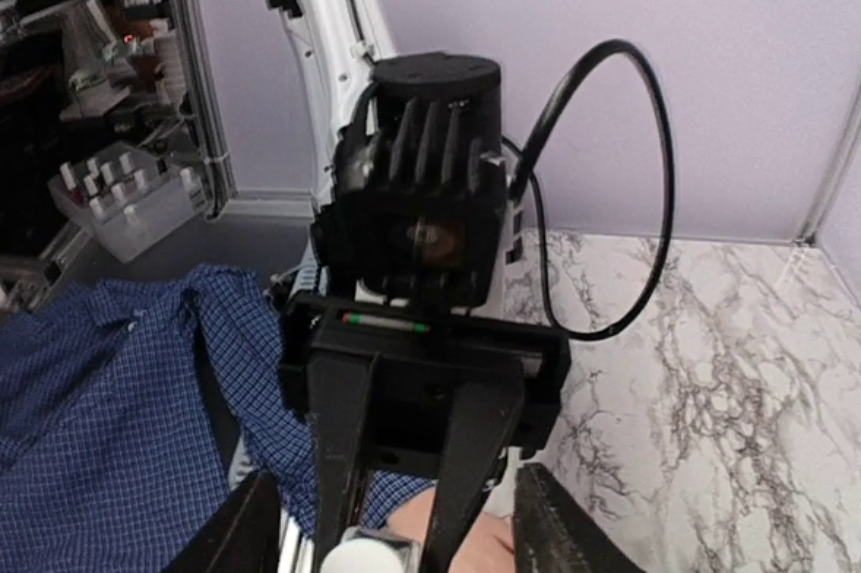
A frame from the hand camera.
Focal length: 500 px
how far r the fingers from the white cap @ (363, 564)
Give it in metres. Round it. Just the number.
=> 0.04
